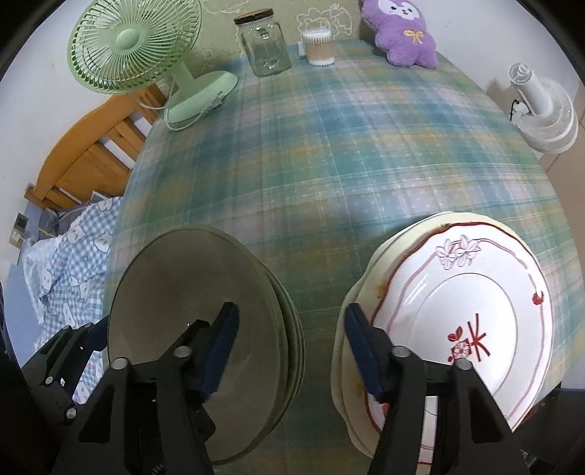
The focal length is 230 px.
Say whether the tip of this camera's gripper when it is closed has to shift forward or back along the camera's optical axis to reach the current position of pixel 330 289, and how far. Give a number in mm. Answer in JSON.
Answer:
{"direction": "forward", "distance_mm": 55}

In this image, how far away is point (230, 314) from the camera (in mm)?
102

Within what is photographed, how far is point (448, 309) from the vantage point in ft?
0.429

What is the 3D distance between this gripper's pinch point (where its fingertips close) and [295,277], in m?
0.066

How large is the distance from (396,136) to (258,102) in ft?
0.720

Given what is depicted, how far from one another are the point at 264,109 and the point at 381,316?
1.042ft

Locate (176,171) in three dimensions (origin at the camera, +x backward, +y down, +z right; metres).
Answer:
(-0.283, -0.115, -0.166)

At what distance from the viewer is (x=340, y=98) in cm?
26.9

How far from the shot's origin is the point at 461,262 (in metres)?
0.130

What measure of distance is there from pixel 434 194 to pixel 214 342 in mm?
230

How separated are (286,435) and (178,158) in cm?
37.4

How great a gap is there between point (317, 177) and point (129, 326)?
8.50 inches

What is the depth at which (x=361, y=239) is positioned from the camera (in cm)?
19.3

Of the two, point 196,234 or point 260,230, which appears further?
point 260,230

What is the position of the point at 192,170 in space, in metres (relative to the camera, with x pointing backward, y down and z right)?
(-0.274, -0.110, -0.135)

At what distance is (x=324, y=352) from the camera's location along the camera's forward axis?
167mm

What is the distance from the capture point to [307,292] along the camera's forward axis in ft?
0.614

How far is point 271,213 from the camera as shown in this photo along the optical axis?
8.70 inches

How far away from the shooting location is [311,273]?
192 millimetres

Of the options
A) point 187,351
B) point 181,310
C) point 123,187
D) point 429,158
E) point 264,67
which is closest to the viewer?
point 187,351

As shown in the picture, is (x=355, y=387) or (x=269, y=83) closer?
(x=355, y=387)

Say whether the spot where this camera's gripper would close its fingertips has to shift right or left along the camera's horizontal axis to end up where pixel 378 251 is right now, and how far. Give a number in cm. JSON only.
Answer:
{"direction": "right", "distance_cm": 6.0}

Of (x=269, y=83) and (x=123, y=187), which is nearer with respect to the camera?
(x=269, y=83)

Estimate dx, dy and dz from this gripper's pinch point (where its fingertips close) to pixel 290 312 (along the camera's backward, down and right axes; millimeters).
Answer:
(22, -6, -2)

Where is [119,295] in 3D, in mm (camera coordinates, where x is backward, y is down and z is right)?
(-114, 30, -113)

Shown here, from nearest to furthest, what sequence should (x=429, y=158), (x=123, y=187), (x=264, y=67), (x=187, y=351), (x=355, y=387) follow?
1. (x=187, y=351)
2. (x=355, y=387)
3. (x=429, y=158)
4. (x=264, y=67)
5. (x=123, y=187)
